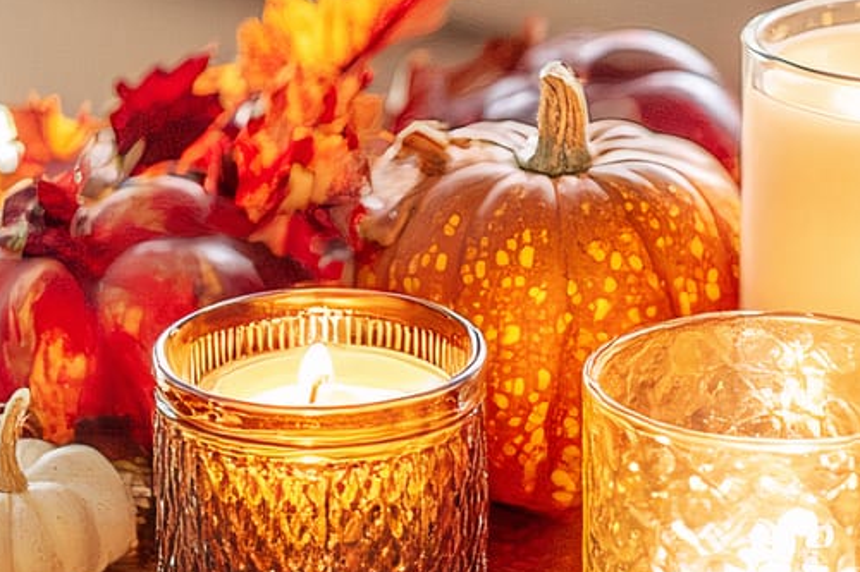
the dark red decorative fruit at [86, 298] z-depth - 1028 mm
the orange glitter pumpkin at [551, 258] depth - 1033 mm
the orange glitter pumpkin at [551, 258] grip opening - 88 mm
